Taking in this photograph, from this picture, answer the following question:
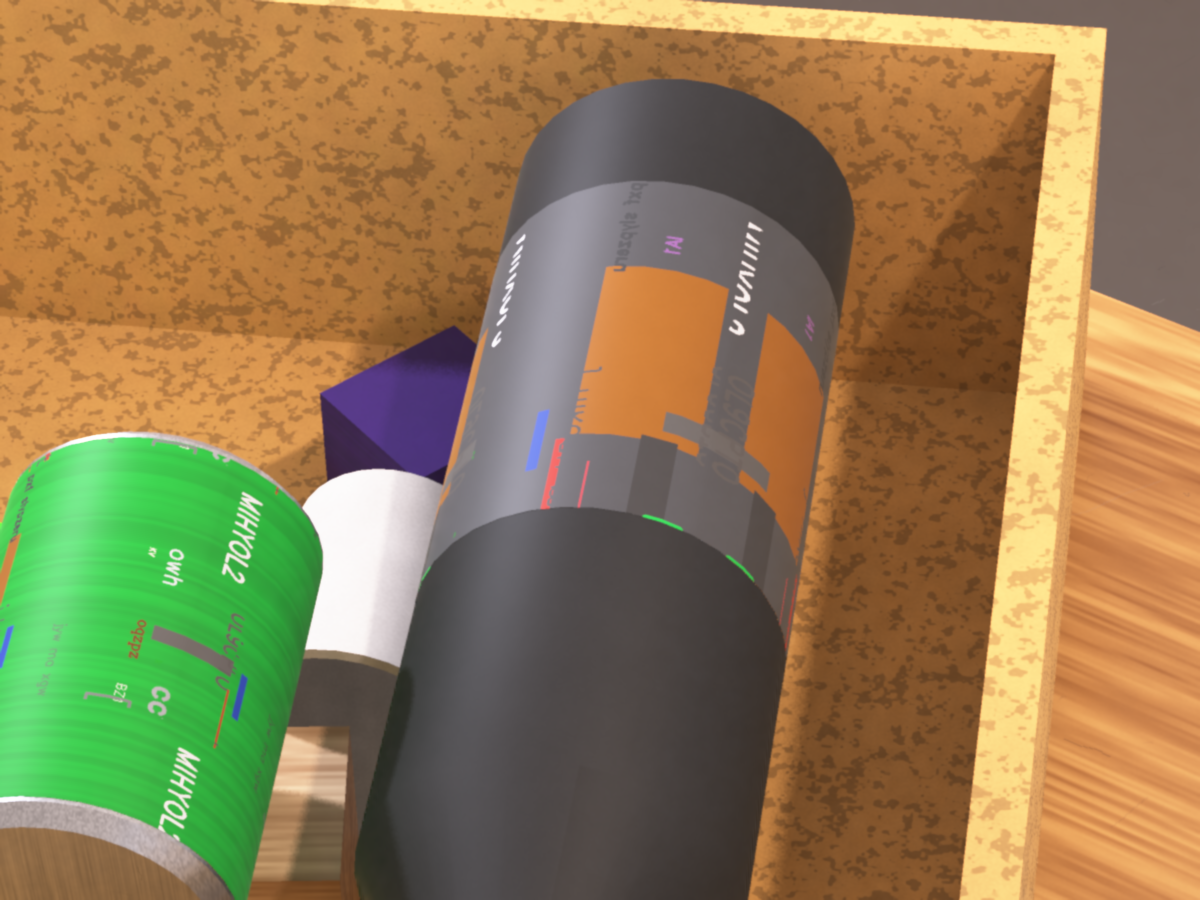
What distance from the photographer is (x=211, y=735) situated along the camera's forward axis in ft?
3.249

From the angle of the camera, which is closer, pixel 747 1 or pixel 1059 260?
pixel 1059 260

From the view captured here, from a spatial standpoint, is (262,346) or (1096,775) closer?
(1096,775)

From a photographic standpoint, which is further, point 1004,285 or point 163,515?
point 1004,285

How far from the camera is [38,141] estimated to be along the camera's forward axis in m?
1.250

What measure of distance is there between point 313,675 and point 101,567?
0.538 ft

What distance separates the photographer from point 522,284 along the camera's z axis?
1.118m

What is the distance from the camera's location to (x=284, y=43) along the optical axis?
1.215 metres

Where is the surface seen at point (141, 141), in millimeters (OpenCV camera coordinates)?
(-124, -84, 1245)

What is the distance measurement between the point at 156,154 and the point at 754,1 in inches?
65.09

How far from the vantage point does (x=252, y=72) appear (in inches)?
48.16

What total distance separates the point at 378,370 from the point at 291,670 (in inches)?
7.62

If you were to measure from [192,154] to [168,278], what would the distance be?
0.046m

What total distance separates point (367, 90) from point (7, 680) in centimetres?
28.0

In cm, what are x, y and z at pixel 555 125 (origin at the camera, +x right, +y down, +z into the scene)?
(-1.1, -8.2, 116.4)

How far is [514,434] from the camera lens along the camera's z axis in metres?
1.071

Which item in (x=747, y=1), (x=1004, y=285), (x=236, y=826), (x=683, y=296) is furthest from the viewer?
(x=747, y=1)

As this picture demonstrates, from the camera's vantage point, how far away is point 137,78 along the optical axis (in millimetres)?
1230

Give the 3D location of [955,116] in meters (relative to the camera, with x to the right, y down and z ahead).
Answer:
(0.093, -0.087, 1.200)

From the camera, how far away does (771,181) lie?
1.137 metres

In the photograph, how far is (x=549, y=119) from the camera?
4.002 feet

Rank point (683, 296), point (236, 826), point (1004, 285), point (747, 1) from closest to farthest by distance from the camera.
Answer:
point (236, 826) < point (683, 296) < point (1004, 285) < point (747, 1)

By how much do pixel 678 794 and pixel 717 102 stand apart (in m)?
0.224
